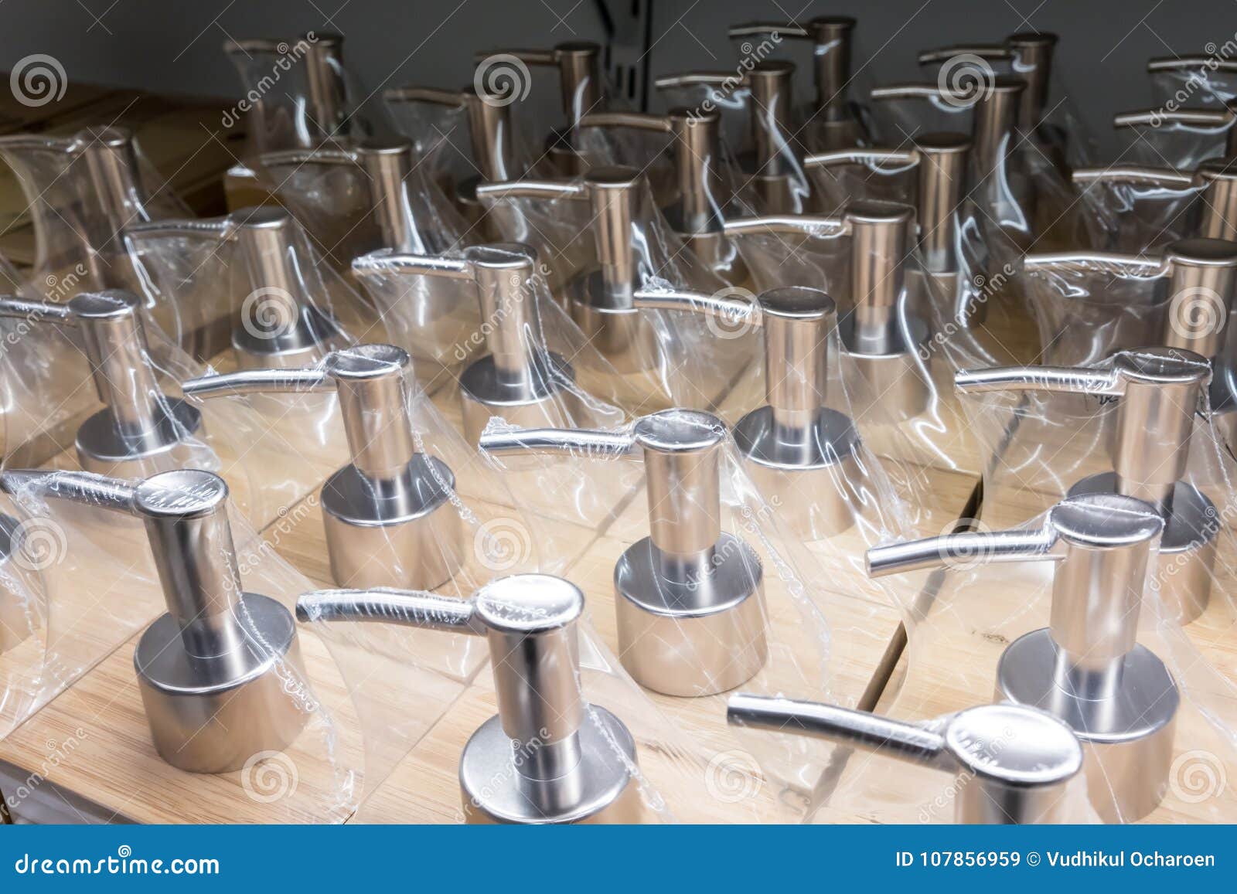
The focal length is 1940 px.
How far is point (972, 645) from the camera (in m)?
0.479
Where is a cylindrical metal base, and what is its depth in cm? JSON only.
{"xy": [1105, 722], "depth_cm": 43.4}
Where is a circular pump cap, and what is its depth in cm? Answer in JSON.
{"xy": [1014, 745], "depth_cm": 37.6}
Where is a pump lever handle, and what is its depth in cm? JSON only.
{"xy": [391, 610], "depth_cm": 41.4}
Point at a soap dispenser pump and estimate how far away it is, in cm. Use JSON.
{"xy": [954, 743], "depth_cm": 37.8}
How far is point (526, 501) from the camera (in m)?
0.541
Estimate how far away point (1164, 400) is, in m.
0.481
